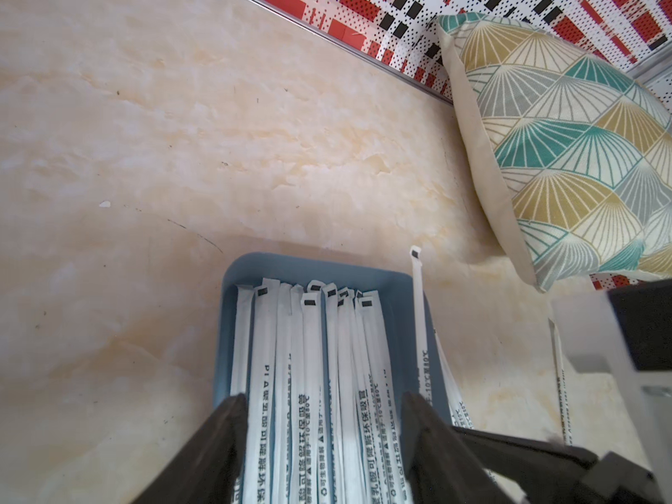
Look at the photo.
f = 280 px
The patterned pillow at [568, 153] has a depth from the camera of 34.5 cm.
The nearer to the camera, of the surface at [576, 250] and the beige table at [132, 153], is the beige table at [132, 153].
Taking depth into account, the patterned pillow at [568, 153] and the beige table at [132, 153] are 45.2 cm apart.
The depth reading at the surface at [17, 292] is 15.3 cm.
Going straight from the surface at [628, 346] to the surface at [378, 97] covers 40.8 cm.
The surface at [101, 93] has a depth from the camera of 21.8 cm.
